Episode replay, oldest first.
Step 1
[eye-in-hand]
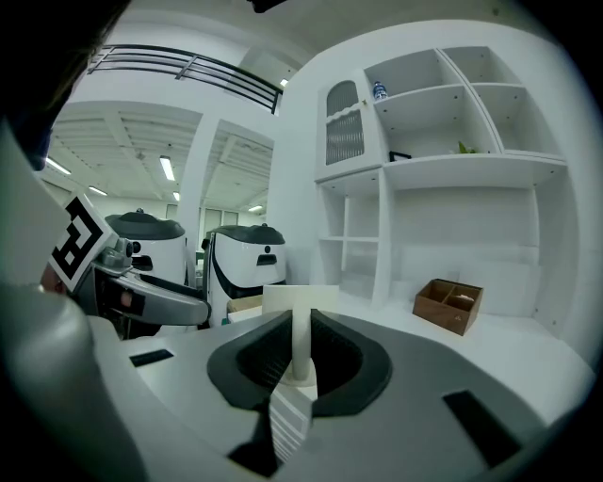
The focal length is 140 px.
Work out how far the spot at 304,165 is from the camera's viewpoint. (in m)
1.18 metres.
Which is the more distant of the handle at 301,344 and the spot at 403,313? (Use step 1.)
The spot at 403,313.
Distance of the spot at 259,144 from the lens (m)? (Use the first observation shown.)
1.73 metres.
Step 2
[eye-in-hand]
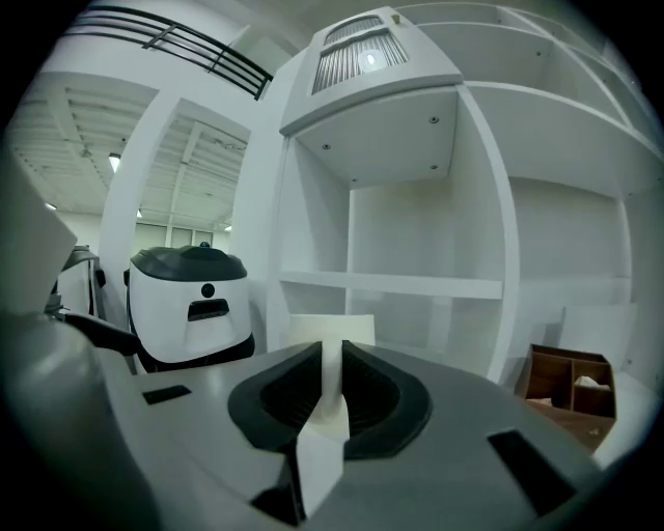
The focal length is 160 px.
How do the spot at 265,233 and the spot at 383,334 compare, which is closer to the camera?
The spot at 383,334.
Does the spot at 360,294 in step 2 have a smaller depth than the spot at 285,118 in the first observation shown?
Yes.
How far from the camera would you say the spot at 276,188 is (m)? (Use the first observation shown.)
1.53 metres.
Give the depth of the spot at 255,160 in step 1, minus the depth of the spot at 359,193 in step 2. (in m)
1.96 metres.
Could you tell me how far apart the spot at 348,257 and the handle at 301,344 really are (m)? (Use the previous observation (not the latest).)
0.78 metres.
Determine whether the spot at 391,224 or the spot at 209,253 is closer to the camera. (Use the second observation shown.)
The spot at 391,224.
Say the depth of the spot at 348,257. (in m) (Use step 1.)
0.84 metres.
